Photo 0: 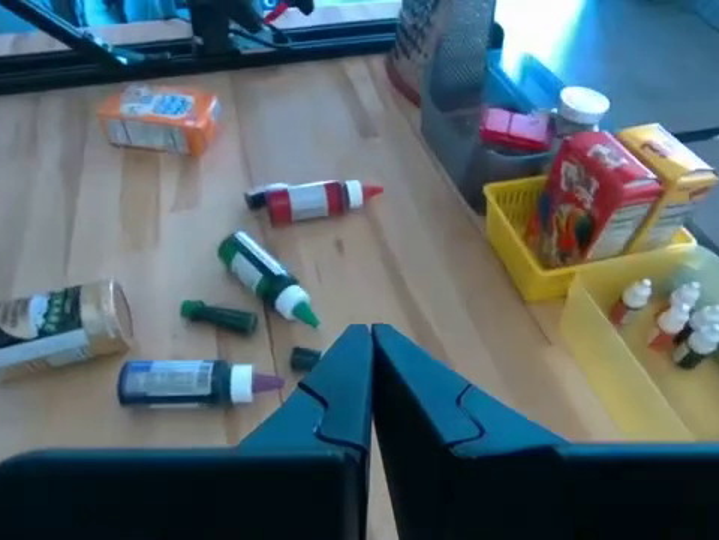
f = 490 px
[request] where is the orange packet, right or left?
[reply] Left.
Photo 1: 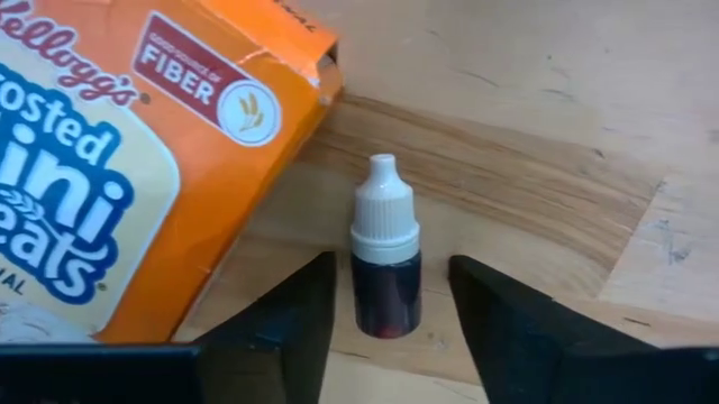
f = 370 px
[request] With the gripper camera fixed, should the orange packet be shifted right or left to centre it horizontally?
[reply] Right.
